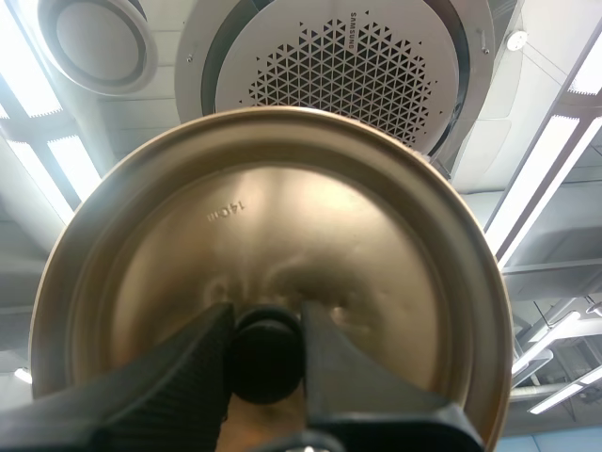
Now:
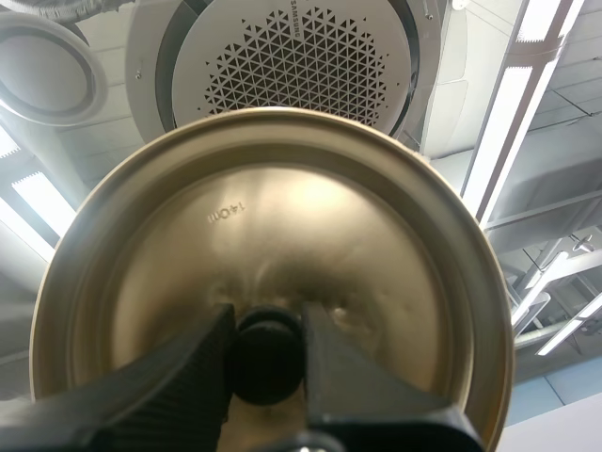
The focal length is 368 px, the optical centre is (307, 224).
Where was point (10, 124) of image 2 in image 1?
[58, 85]
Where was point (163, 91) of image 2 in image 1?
[209, 78]
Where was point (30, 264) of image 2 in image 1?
[49, 223]
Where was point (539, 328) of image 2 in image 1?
[536, 385]
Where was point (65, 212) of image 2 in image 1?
[91, 180]
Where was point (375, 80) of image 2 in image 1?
[419, 104]
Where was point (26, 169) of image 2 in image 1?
[64, 131]
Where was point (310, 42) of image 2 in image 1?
[362, 56]
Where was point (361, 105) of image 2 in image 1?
[400, 127]
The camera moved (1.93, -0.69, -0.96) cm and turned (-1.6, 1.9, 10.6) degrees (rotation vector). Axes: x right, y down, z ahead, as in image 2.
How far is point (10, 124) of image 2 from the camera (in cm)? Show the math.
In image 1: (58, 85)
Lens distortion: small
Corrected for the turn = (58, 85) rotated by (1.6, -1.9, -10.6) degrees = (14, 121)
Parallax in x = 14 - 10 = 4 px, too small to triangulate
Estimated depth ≈ 108.0 cm
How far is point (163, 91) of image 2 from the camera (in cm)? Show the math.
In image 1: (209, 78)
Lens distortion: small
Corrected for the turn = (209, 78) rotated by (1.6, -1.9, -10.6) degrees = (168, 87)
Parallax in x = 168 - 163 = 5 px, too small to triangulate
Estimated depth ≈ 100.0 cm
